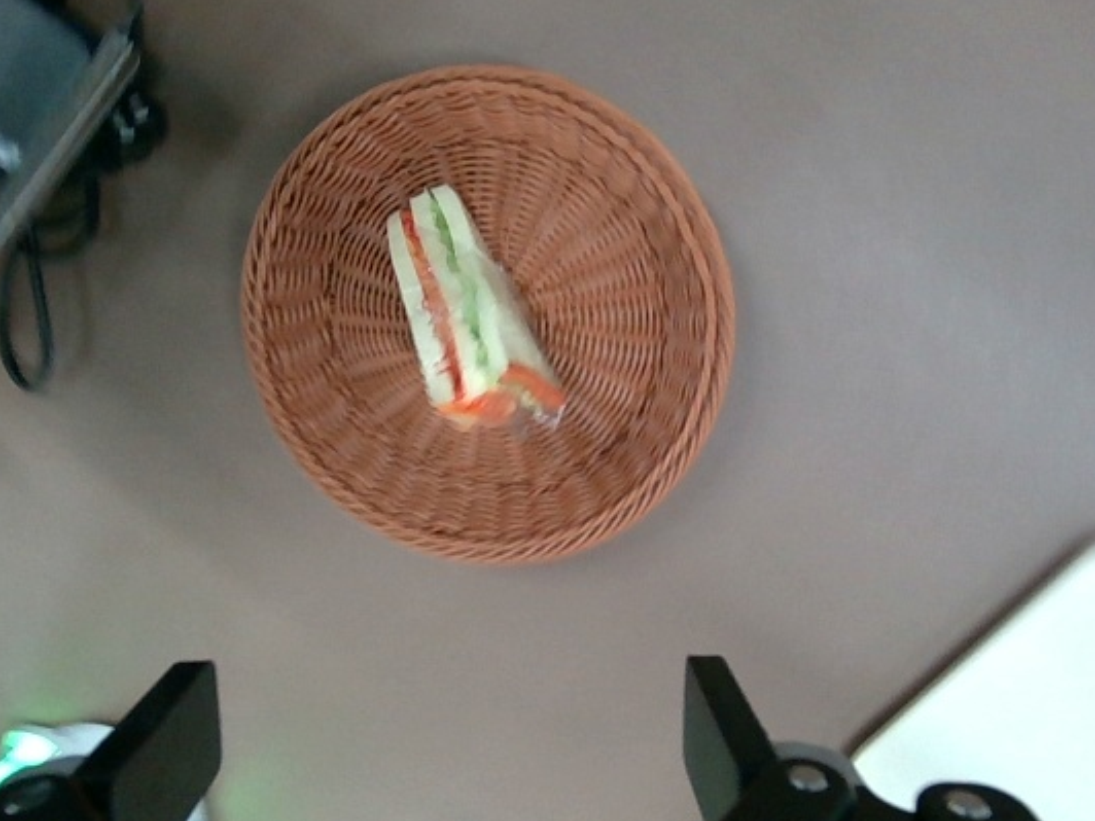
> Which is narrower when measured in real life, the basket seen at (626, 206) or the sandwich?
sandwich
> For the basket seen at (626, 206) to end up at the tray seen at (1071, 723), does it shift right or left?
right
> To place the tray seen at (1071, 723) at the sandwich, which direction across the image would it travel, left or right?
left
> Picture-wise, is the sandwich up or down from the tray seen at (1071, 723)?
up
